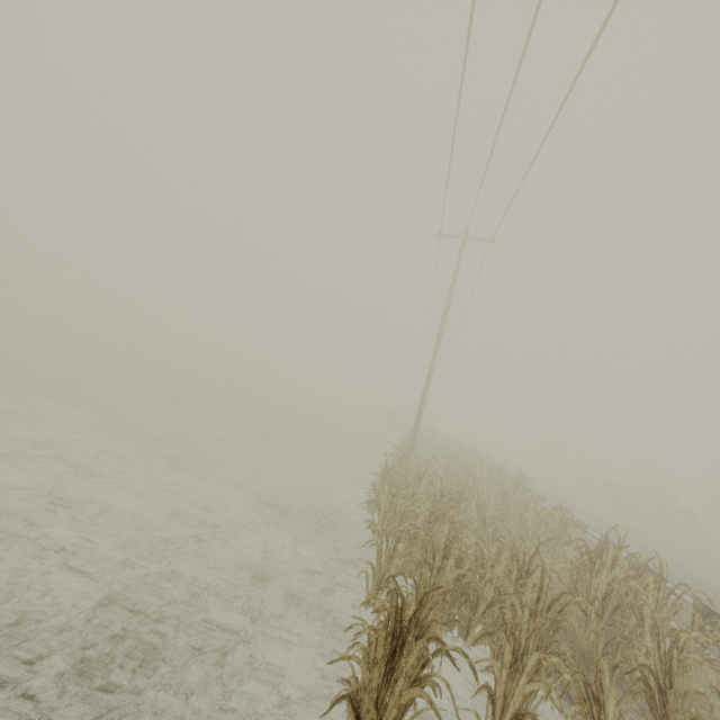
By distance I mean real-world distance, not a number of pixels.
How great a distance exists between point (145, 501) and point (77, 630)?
10.8 feet

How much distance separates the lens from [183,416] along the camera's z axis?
14383 mm

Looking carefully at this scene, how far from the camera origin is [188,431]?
12.5 m

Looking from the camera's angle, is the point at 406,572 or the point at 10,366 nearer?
the point at 406,572

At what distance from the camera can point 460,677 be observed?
4922 millimetres

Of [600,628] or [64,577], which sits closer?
[64,577]

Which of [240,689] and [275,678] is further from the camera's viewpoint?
[275,678]

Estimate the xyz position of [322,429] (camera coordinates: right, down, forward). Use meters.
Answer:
(-2.42, 4.45, 23.14)

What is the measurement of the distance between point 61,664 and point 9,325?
26992 millimetres

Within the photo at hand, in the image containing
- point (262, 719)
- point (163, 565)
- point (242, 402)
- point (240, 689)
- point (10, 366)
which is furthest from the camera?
point (242, 402)

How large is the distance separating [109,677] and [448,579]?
3.94 metres

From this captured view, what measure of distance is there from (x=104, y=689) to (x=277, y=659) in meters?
1.73

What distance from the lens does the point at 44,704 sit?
9.74ft

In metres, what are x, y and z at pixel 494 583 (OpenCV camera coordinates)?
(1.86, 3.10, 4.99)

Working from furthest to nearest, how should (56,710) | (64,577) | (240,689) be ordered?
(64,577), (240,689), (56,710)

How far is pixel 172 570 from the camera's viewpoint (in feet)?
16.8

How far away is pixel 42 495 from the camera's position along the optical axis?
5.88m

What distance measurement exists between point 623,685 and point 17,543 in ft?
28.0

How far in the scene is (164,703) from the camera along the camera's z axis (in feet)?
10.8

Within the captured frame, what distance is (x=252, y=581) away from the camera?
549 cm

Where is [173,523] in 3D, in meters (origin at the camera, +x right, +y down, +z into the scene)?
(-3.28, 2.89, 6.35)

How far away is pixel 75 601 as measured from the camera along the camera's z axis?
4.07 metres
